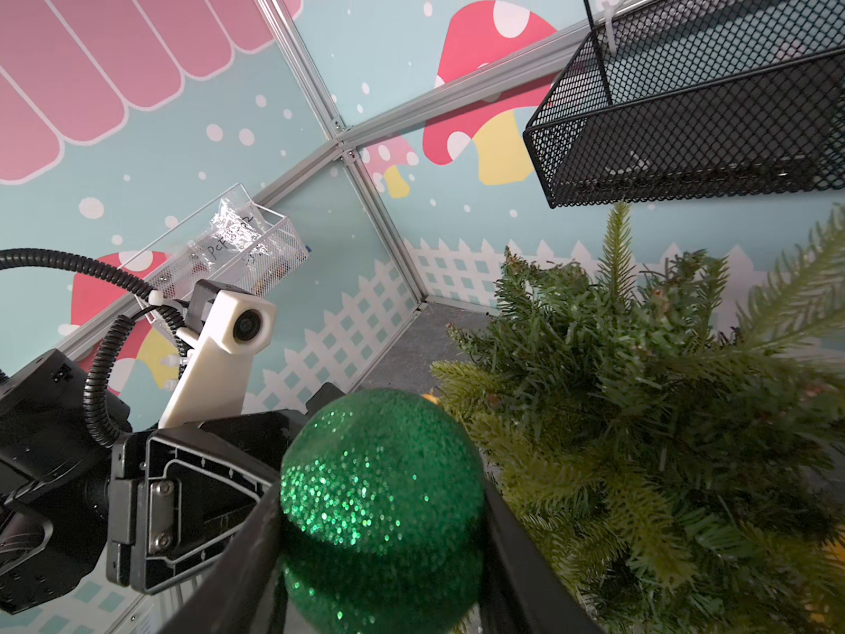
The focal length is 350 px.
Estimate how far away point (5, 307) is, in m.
0.511
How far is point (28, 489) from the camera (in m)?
0.206
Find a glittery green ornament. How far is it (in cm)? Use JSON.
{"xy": [380, 472], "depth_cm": 7.6}
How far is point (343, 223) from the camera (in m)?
0.826
